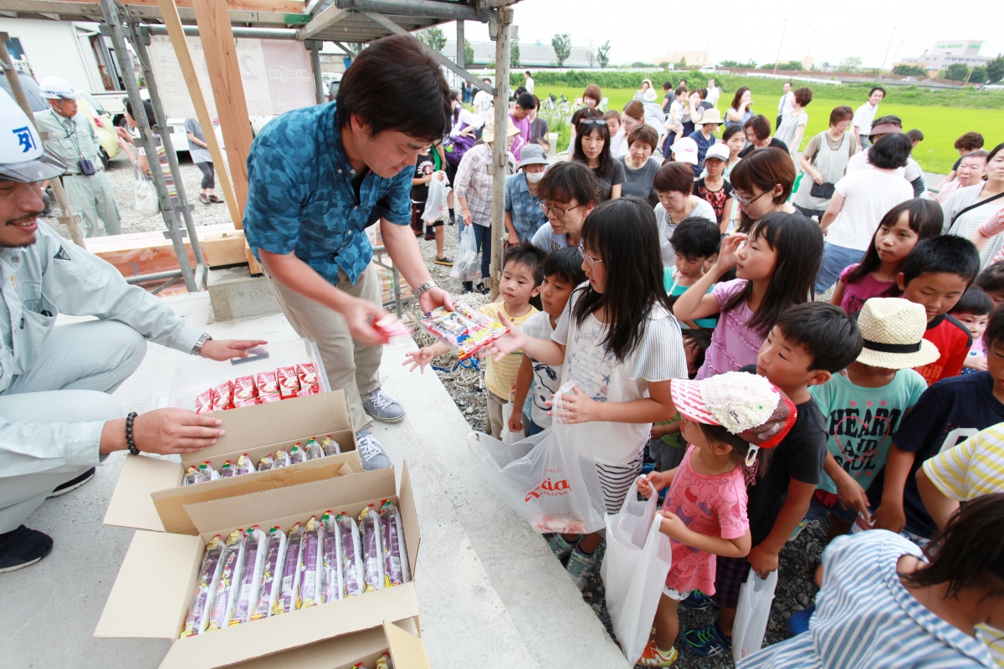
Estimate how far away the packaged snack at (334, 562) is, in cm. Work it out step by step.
Opposite edges: (331, 510), (331, 601)
Actual size ≈ 27.9 cm
Size in pixels = 601 - 510 = 91 px
Focal length ≈ 480 px
Depth = focal length * actual size / size in pixels = 480 * 27.9 / 91 = 147.2 cm
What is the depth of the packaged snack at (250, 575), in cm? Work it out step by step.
Opposite edges: (259, 527), (240, 623)
Actual size ≈ 28.9 cm
Size in pixels = sqrt((259 - 240)^2 + (623 - 527)^2) = 98 px
Depth = focal length * actual size / size in pixels = 480 * 28.9 / 98 = 141.6 cm
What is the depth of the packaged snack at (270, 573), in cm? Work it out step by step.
Opposite edges: (280, 527), (261, 618)
Actual size ≈ 27.6 cm
Size in pixels = sqrt((280 - 261)^2 + (618 - 527)^2) = 93 px
Depth = focal length * actual size / size in pixels = 480 * 27.6 / 93 = 142.5 cm
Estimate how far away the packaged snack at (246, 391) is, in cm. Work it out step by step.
Opposite edges: (245, 376), (245, 406)
Actual size ≈ 13.1 cm
Size in pixels = 406 - 376 = 30 px
Depth = focal length * actual size / size in pixels = 480 * 13.1 / 30 = 209.6 cm
